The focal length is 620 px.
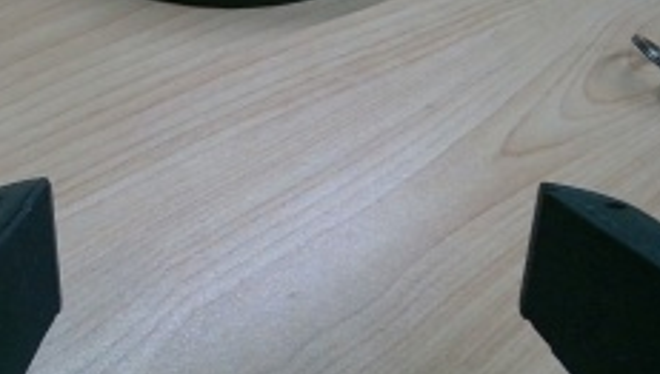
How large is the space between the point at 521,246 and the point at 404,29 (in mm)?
96

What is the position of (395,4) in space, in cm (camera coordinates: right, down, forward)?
(2.4, -7.0, 24.1)

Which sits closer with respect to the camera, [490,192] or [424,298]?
[424,298]

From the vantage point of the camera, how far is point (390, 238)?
166 mm

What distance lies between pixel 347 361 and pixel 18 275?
8.3 centimetres

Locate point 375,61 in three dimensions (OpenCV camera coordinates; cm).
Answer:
(1.5, -4.3, 21.5)

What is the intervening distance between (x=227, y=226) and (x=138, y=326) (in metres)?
0.035

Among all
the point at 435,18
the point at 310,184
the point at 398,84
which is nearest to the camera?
the point at 310,184

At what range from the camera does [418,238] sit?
0.552 ft

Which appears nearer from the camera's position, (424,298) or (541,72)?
(424,298)

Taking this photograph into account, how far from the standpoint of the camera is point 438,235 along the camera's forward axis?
170mm

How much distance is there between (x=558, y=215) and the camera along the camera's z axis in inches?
3.71

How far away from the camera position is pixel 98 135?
0.558 ft

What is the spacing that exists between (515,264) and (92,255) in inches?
4.22

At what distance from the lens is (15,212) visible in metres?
0.079

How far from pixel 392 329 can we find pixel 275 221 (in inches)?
1.58

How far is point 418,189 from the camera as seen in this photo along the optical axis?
17.9 centimetres

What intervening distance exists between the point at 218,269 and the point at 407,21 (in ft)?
0.425

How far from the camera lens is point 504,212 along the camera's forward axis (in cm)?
18.0

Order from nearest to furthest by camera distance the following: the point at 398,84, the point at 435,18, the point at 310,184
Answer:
the point at 310,184, the point at 398,84, the point at 435,18

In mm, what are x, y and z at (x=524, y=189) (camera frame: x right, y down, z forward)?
(54, 1, 187)

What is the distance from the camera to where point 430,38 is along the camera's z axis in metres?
0.229

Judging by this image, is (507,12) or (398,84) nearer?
(398,84)
